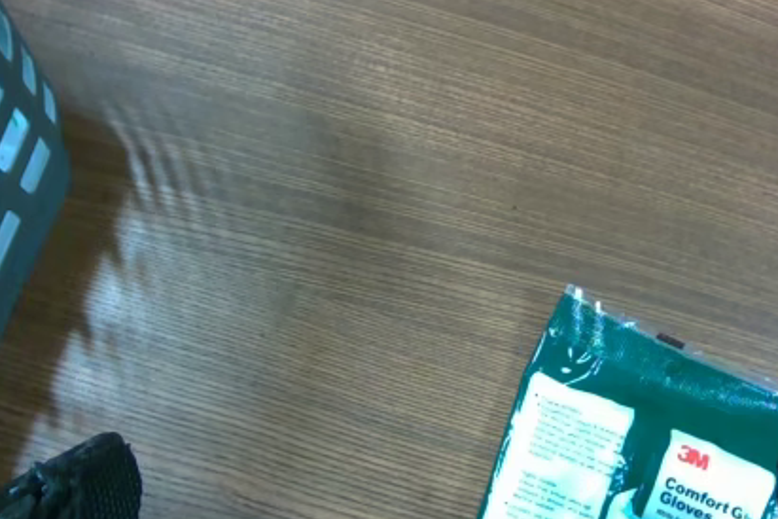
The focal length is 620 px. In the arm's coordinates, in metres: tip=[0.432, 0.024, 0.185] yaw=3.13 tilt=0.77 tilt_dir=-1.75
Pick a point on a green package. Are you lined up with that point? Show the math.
Green package: pixel (629, 501)
Going straight down, the gripper lands at: (385, 448)
Error right in the picture ≈ 0.111 m
Error up in the picture ≈ -0.022 m
Picture right, in the arm's axes = (cos(yaw), sin(yaw)) = (cos(3.13), sin(3.13)) = (-1.000, 0.012)
Picture up, in the arm's axes = (-sin(yaw), cos(yaw)) = (-0.012, -1.000)
Move = error right * picture right + error up * picture up = 0.111 * (-1.000, 0.012) + (-0.022) * (-0.012, -1.000) = (-0.111, 0.023) m
Goal = tip + move = (0.432, 0.024) + (-0.111, 0.023) = (0.321, 0.047) m
Distance to move = sqrt((-0.111)^2 + 0.023^2) = 0.113 m
Lined up (within 0.02 m)? 0.113 >= 0.02, so no
